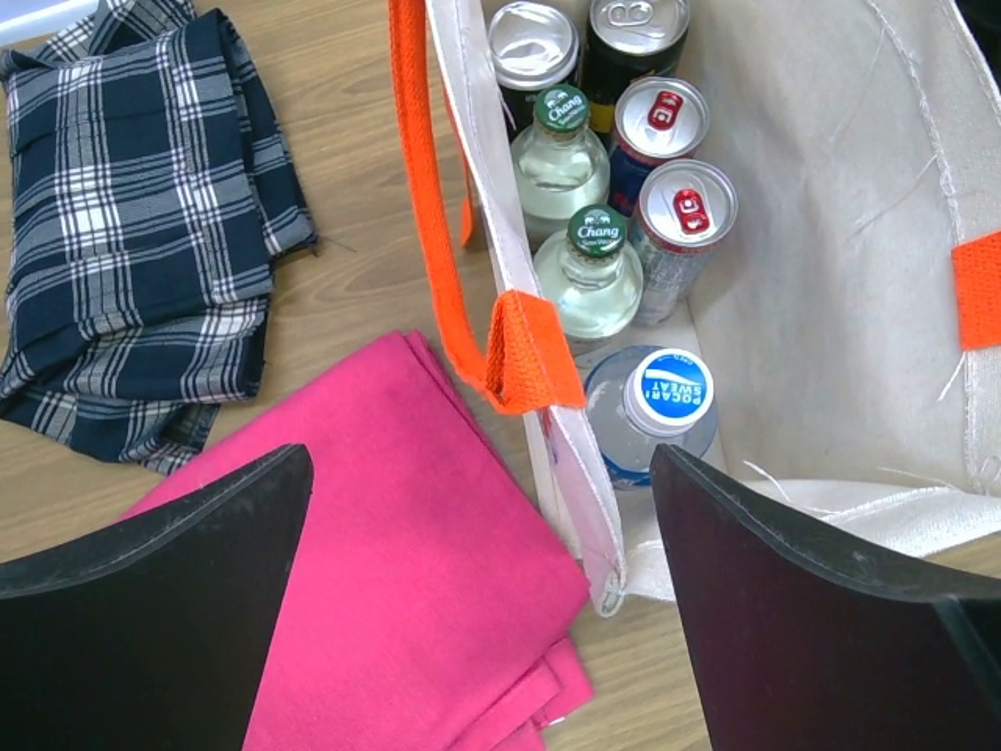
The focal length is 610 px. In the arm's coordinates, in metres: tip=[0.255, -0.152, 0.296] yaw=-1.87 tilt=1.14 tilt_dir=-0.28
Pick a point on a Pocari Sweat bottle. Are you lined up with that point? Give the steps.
Pocari Sweat bottle: pixel (648, 391)
Spot straight below the gripper: (506, 516)
Error right in the image ≈ 0.057 m
Error up in the image ≈ 0.035 m
Image right, in the arm's axes = (cos(yaw), sin(yaw)) = (cos(-1.87), sin(-1.87)) = (-0.295, -0.956)
Image up, in the arm's axes = (-sin(yaw), cos(yaw)) = (0.956, -0.295)
Move = error right × image right + error up × image up = 0.057 × (-0.295, -0.956) + 0.035 × (0.956, -0.295) = (0.017, -0.065) m
Target = tip + move = (0.255, -0.152) + (0.017, -0.065) = (0.272, -0.217) m
Distance to move = √(0.017² + (-0.065)²) = 0.067 m
Lined up (within 0.02 m)? 0.067 ≥ 0.02, so no
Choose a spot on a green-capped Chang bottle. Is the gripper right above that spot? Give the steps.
Green-capped Chang bottle: pixel (588, 269)
Spot straight below the gripper: (506, 516)
Error right in the image ≈ 0.044 m
Error up in the image ≈ 0.109 m
Image right, in the arm's axes = (cos(yaw), sin(yaw)) = (cos(-1.87), sin(-1.87)) = (-0.295, -0.956)
Image up, in the arm's axes = (-sin(yaw), cos(yaw)) = (0.956, -0.295)
Move = error right × image right + error up × image up = 0.044 × (-0.295, -0.956) + 0.109 × (0.956, -0.295) = (0.091, -0.074) m
Target = tip + move = (0.255, -0.152) + (0.091, -0.074) = (0.346, -0.226) m
Distance to move = √(0.091² + (-0.074)²) = 0.117 m
Lined up (within 0.02 m)? 0.117 ≥ 0.02, so no
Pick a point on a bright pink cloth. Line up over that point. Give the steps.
Bright pink cloth: pixel (435, 595)
Spot straight below the gripper: (506, 516)
Error right in the image ≈ -0.044 m
Error up in the image ≈ -0.049 m
Image right, in the arm's axes = (cos(yaw), sin(yaw)) = (cos(-1.87), sin(-1.87)) = (-0.295, -0.956)
Image up, in the arm's axes = (-sin(yaw), cos(yaw)) = (0.956, -0.295)
Move = error right × image right + error up × image up = -0.044 × (-0.295, -0.956) + (-0.049) × (0.956, -0.295) = (-0.034, 0.057) m
Target = tip + move = (0.255, -0.152) + (-0.034, 0.057) = (0.221, -0.095) m
Distance to move = √((-0.034)² + 0.057²) = 0.066 m
Already lined up (within 0.02 m)? 0.066 ≥ 0.02, so no
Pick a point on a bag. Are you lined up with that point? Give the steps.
Bag: pixel (856, 110)
Spot straight below the gripper: (506, 516)
Error right in the image ≈ 0.153 m
Error up in the image ≈ 0.157 m
Image right, in the arm's axes = (cos(yaw), sin(yaw)) = (cos(-1.87), sin(-1.87)) = (-0.295, -0.956)
Image up, in the arm's axes = (-sin(yaw), cos(yaw)) = (0.956, -0.295)
Move = error right × image right + error up × image up = 0.153 × (-0.295, -0.956) + 0.157 × (0.956, -0.295) = (0.105, -0.193) m
Target = tip + move = (0.255, -0.152) + (0.105, -0.193) = (0.360, -0.345) m
Distance to move = √(0.105² + (-0.193)²) = 0.220 m
Lined up (within 0.02 m)? 0.220 ≥ 0.02, so no
